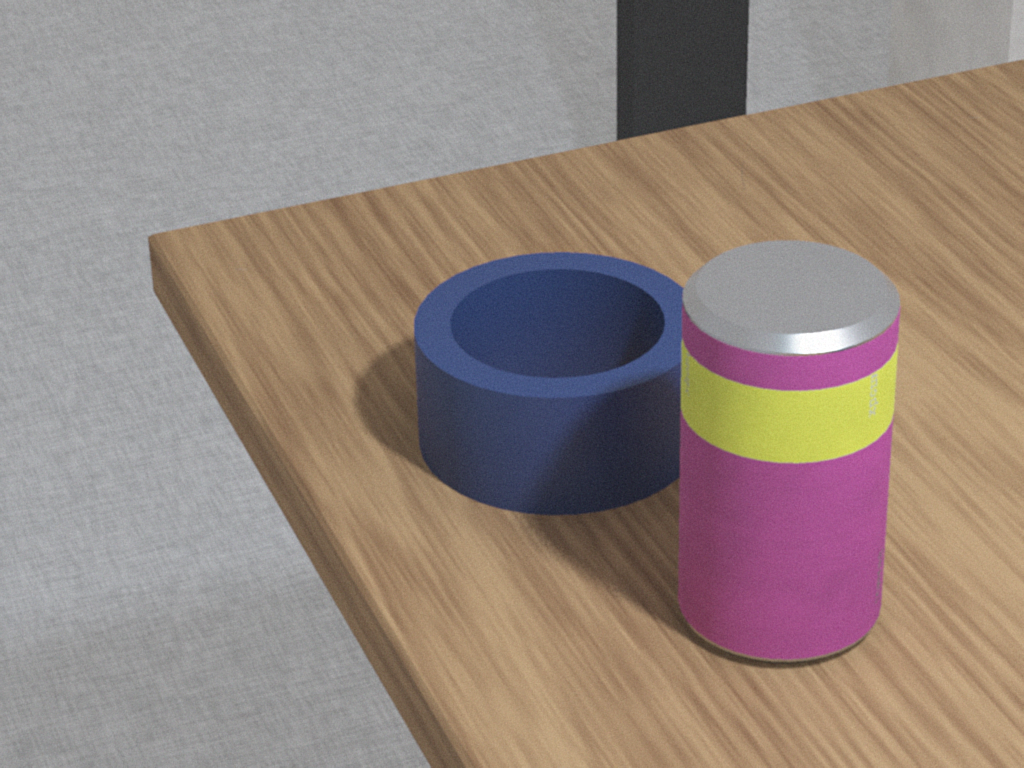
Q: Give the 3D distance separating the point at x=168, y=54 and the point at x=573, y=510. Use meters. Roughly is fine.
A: Approximately 2.1 m.
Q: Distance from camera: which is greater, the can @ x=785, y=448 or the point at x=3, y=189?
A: The point at x=3, y=189.
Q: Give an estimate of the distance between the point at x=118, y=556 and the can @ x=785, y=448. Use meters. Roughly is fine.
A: Approximately 1.4 m.
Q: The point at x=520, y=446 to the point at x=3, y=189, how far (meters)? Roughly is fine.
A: Approximately 1.8 m.
